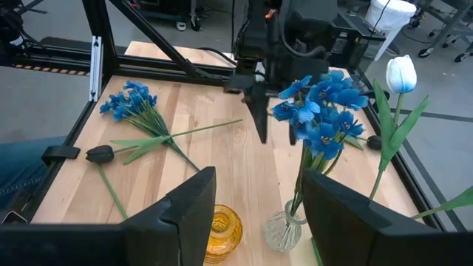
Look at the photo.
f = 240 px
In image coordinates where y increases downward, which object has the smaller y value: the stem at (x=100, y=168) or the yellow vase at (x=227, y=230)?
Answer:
the stem
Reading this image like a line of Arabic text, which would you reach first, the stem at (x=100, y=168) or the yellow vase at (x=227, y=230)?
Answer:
the yellow vase
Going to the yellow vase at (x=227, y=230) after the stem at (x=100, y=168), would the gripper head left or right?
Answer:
right
